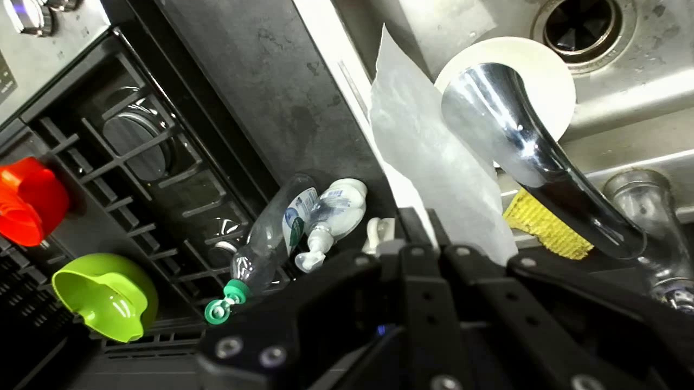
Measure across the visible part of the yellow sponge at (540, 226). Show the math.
True size ≈ 11.6 cm
Endpoints: (511, 203), (580, 259)
Apparent size = sqrt((580 - 511)^2 + (259 - 203)^2) = 89 px
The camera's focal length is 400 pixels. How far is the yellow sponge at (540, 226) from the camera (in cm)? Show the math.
Distance = focal length * true size / apparent size = 400 * 11.6 / 89 = 52.1 cm
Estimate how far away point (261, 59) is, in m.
0.53
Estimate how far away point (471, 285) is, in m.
0.11
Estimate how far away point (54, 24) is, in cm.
52.8
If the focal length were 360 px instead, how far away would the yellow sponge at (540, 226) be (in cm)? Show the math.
Distance = focal length * true size / apparent size = 360 * 11.6 / 89 = 46.9 cm
